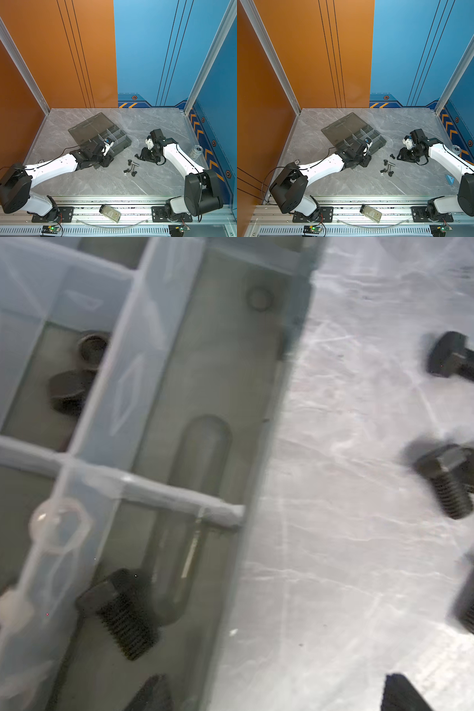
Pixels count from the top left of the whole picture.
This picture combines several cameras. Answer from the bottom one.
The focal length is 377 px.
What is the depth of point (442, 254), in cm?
23.6
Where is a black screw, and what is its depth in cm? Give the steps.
Location: (117, 613)
Endpoints: (101, 581), (157, 641)
Apparent span = √((157 - 101)² + (641 - 581)²) = 82 px
Physical span ≈ 3.6 cm
Depth = focal length × physical span / apparent span = 377 × 3.6 / 82 = 16.6 cm
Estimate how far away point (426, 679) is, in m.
0.182
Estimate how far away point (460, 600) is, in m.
0.192
